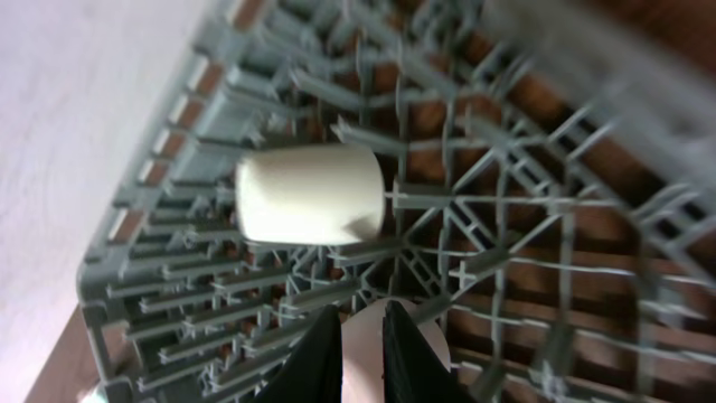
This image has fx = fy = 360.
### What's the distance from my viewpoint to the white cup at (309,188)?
About 21.9 cm from the camera.

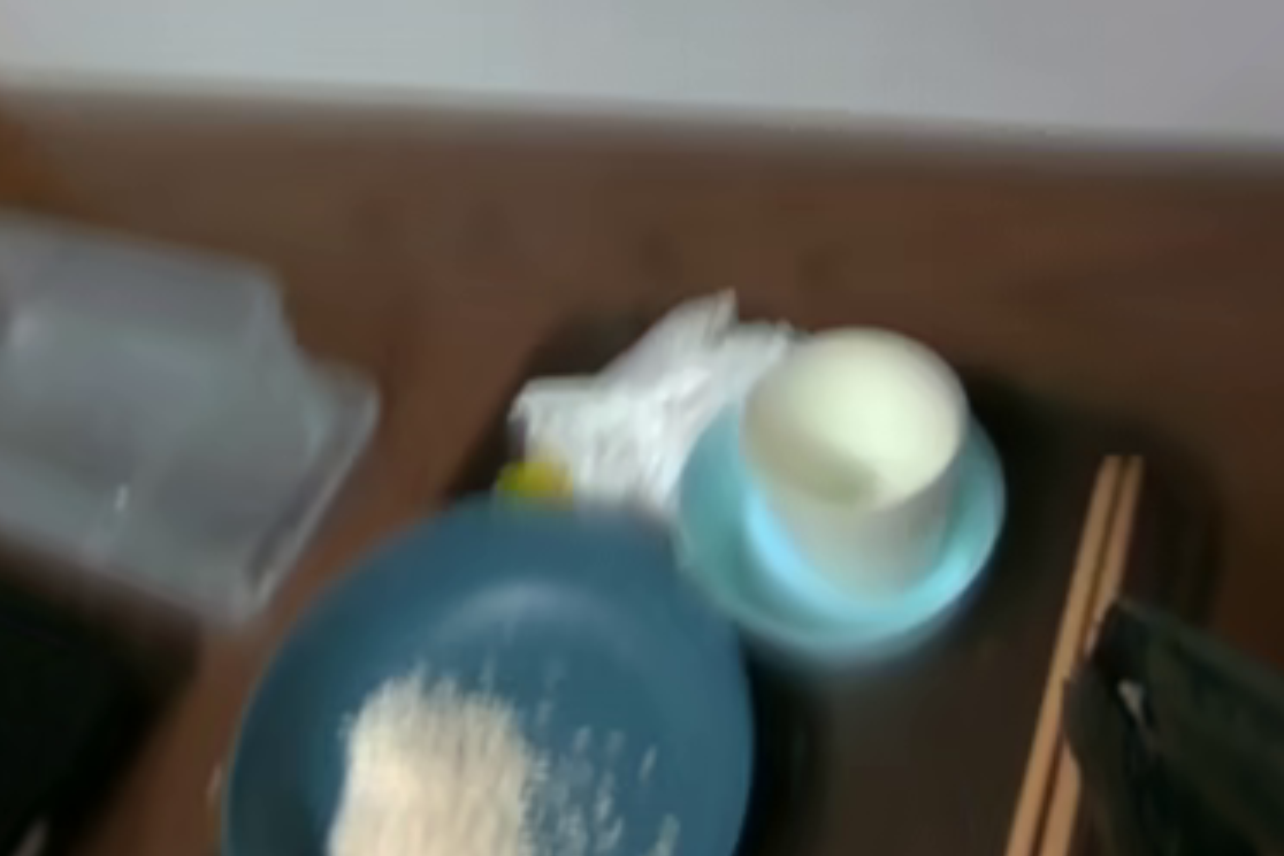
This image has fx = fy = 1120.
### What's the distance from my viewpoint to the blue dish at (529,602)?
About 47.2 cm from the camera.

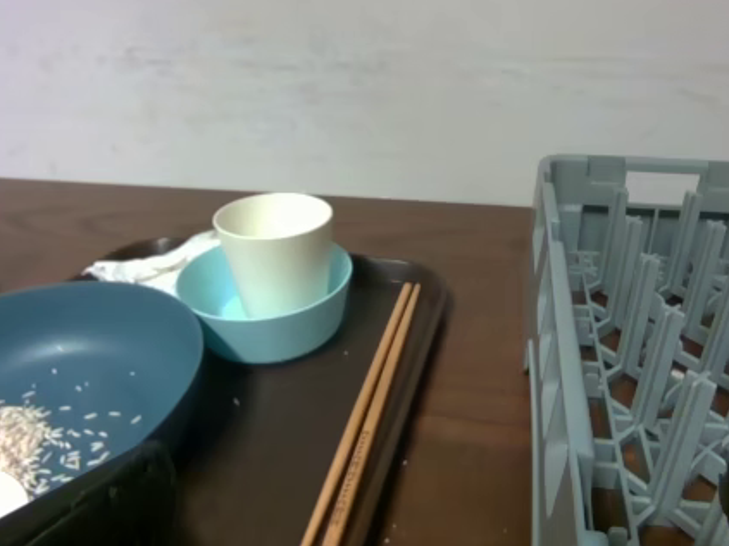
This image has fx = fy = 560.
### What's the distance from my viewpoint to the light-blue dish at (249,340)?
About 35.2 cm from the camera.

